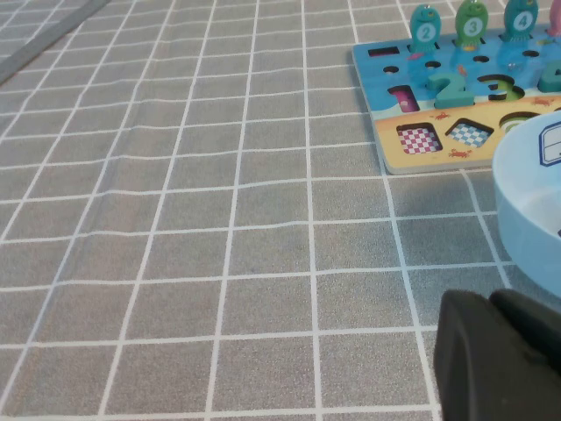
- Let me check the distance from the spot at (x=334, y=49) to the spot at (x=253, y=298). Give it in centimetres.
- ~29.6 centimetres
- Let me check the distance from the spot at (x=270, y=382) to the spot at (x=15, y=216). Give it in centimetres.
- ~22.1 centimetres
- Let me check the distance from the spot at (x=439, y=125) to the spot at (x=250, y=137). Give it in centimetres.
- ~13.5 centimetres
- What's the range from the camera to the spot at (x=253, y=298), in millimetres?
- ~280 millimetres
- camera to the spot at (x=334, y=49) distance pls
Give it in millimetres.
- ~492 millimetres
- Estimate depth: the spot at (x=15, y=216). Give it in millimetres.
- ~359 millimetres
